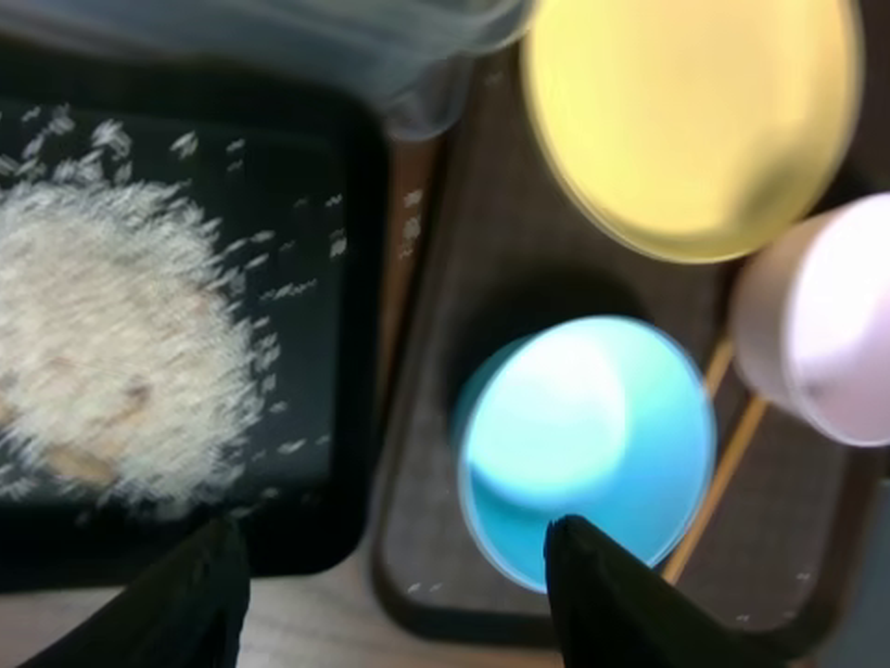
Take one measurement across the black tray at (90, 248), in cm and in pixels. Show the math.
Physical size: about 19.0 cm
Endpoints: (90, 62), (90, 585)
Apparent size = 585 - 62 = 523 px
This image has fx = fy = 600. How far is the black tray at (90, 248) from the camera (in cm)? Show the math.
Distance = focal length * physical size / apparent size = 600 * 19.0 / 523 = 21.8 cm
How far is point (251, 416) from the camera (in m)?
0.26
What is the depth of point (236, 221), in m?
0.25
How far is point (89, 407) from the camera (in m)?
0.24
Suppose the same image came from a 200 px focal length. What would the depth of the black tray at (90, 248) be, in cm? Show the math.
Distance = focal length * physical size / apparent size = 200 * 19.0 / 523 = 7.3 cm
